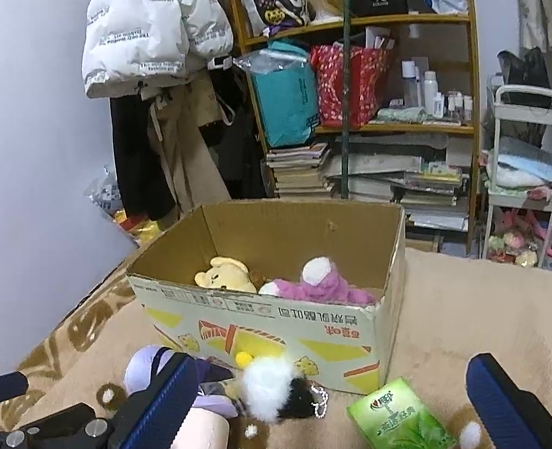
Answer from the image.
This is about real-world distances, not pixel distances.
As the crow flies, the spot at <390, 301> to the spot at <57, 242> is 125.6 cm.
Along the camera's viewing axis, the spot at <127, 339> is 38.8 cm out.
Judging by eye, the spot at <285, 397> is 23.2 cm from the camera.
In camera coordinates, the spot at <390, 301> has a depth of 23.4 cm.
